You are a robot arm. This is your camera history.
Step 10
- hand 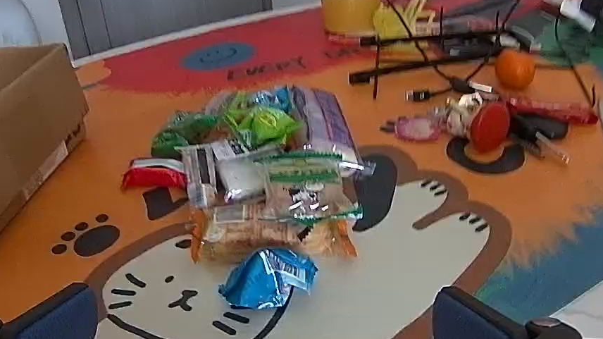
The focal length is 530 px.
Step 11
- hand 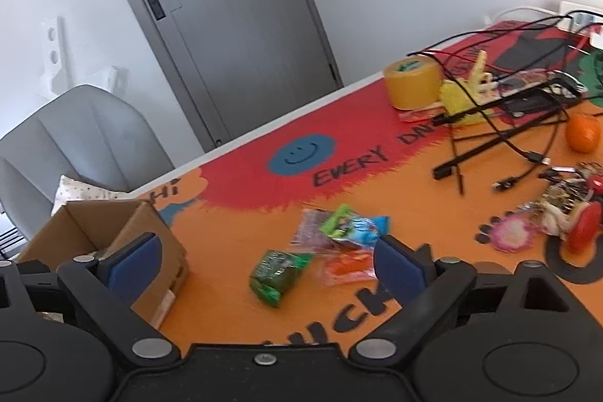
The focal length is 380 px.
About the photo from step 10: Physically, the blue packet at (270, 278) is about 5.3 cm in length.
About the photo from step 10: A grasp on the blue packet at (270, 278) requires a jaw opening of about 3.7 cm.
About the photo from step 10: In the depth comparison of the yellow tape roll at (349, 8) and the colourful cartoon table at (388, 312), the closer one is the colourful cartoon table.
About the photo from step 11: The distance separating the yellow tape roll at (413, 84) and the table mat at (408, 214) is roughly 20.7 cm.
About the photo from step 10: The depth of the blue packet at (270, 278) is 29.6 cm.
